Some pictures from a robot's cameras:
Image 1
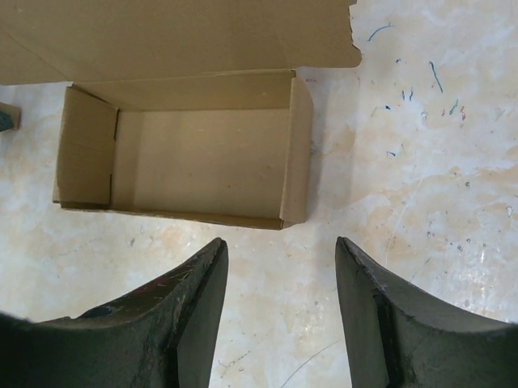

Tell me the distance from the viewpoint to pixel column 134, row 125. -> 12.5 inches.
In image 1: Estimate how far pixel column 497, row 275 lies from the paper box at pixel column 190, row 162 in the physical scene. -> 9.4 inches.
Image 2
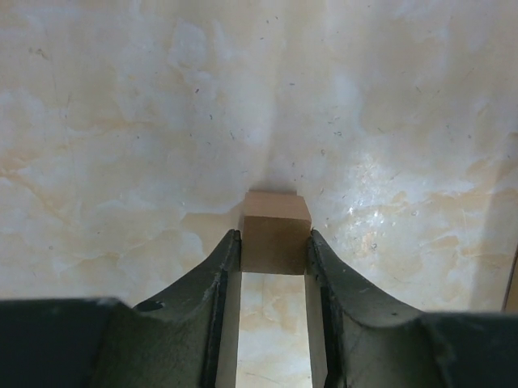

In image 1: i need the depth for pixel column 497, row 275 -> 8.3 inches.
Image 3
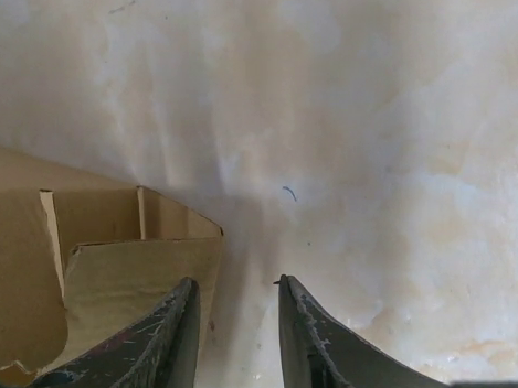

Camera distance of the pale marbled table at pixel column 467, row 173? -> 5.8 inches.
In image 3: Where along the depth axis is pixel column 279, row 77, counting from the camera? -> 6.5 inches.
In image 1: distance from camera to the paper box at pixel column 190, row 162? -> 11.6 inches.
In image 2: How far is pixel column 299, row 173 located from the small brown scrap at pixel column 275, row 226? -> 1.3 inches.
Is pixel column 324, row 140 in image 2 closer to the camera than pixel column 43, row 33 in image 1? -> Yes.
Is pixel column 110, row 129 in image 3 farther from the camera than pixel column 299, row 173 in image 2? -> Yes.
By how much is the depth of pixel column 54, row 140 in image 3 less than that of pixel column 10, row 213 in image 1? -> 6.1 inches.
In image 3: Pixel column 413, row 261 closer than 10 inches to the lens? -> Yes.
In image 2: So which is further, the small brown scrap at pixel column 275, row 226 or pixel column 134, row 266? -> Pixel column 134, row 266.
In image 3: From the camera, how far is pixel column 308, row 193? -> 6.6 inches.
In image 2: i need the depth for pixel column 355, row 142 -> 5.8 inches.
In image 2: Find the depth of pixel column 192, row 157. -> 5.8 inches.
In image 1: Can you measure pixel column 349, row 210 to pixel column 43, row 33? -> 8.7 inches.
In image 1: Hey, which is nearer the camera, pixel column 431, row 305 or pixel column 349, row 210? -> Pixel column 431, row 305.
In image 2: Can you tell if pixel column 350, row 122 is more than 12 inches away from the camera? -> No.
